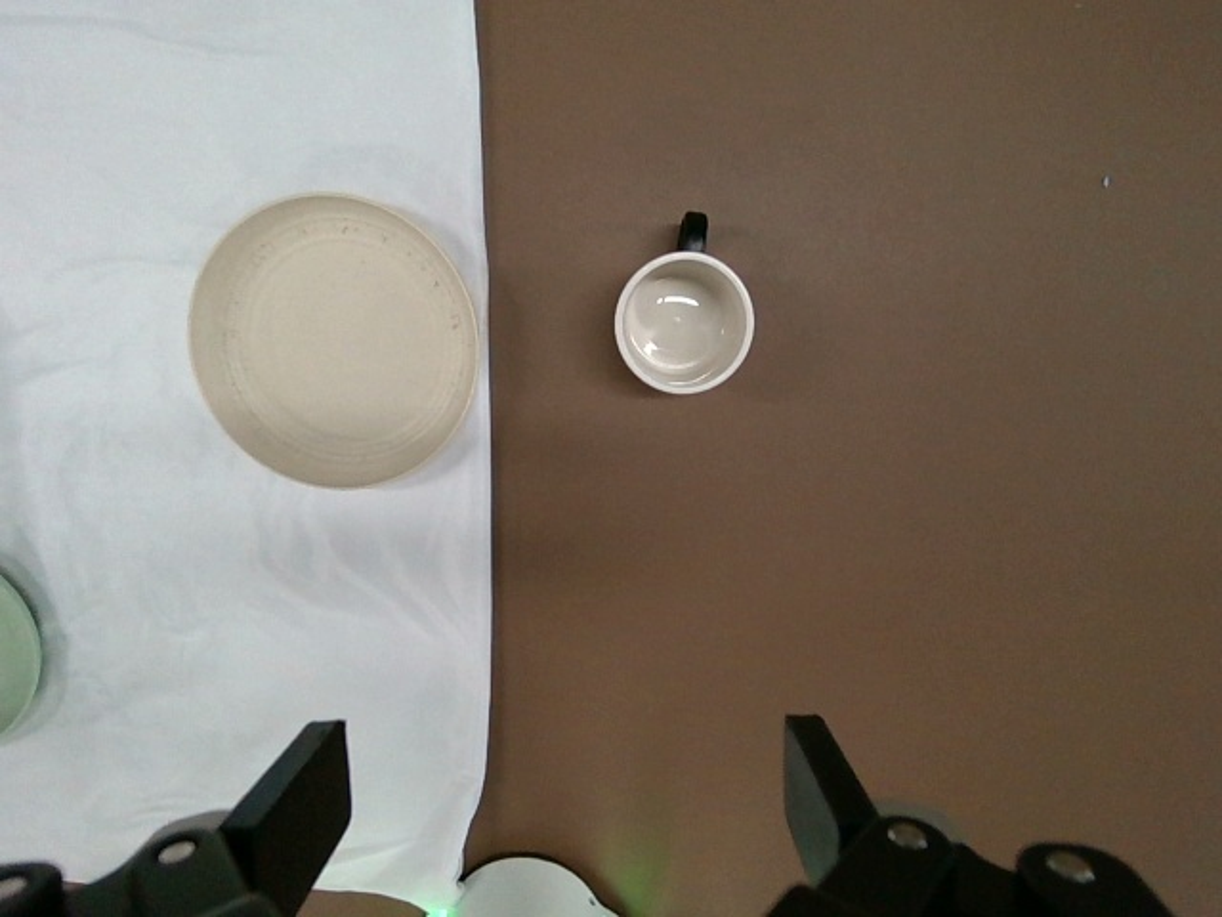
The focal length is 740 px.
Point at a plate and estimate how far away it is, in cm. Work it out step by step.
Location: (333, 316)
Edge pixels: (334, 195), (334, 486)
Size in the image = 486 - 195 = 291 px
Actual size ≈ 22.7 cm
Distance = focal length · actual size / size in the image = 740 · 22.7 / 291 = 57.7 cm
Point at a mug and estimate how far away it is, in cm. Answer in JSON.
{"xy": [684, 316], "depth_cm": 58.6}
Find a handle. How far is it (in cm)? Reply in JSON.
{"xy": [694, 230], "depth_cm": 54.3}
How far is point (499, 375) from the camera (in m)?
0.60
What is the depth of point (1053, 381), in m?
0.59
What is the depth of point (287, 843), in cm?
12.1
